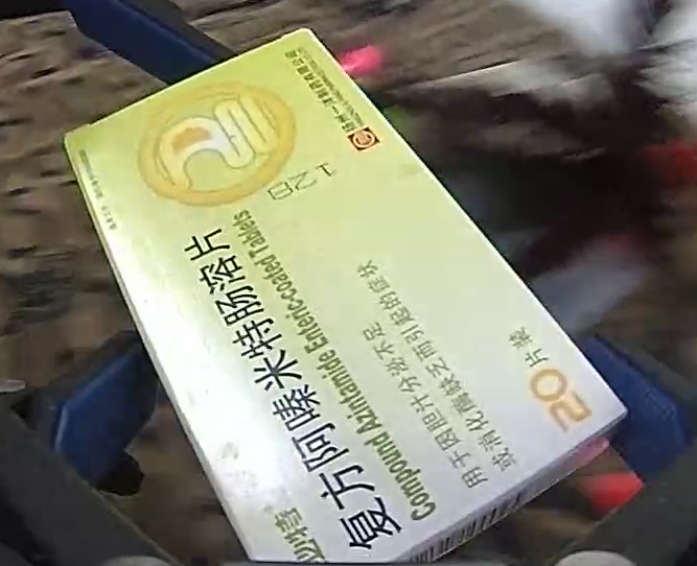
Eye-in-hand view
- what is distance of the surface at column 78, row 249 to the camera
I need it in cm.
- Close to 30.1 centimeters.
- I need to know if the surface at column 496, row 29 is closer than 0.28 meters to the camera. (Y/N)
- N
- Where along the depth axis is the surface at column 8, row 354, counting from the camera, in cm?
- Roughly 25.5 centimeters.
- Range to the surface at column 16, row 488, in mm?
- Close to 70 millimeters.
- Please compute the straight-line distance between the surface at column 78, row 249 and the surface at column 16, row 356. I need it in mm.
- 61 millimeters
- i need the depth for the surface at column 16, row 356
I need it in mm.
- 256 millimeters from the camera.
